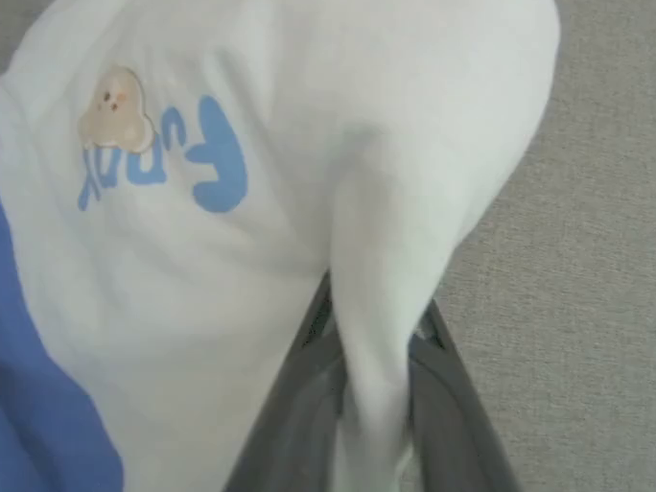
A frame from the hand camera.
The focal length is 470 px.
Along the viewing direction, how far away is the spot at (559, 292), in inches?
7.5
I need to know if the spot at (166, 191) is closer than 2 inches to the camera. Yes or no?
No.
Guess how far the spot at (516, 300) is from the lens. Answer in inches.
7.4
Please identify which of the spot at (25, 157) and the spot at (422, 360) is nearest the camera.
spot at (422, 360)
